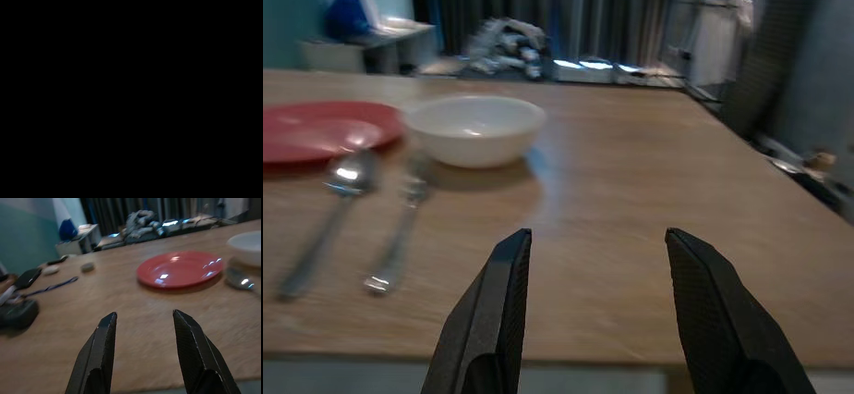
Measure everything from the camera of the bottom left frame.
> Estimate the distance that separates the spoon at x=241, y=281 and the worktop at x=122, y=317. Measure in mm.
235 mm
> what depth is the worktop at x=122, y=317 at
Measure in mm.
306 mm
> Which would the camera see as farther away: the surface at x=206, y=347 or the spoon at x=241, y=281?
the spoon at x=241, y=281
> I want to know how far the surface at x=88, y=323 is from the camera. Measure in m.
0.310 m
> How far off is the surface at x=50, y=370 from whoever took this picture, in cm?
23.4 cm
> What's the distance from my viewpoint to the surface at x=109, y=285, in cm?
44.0 cm
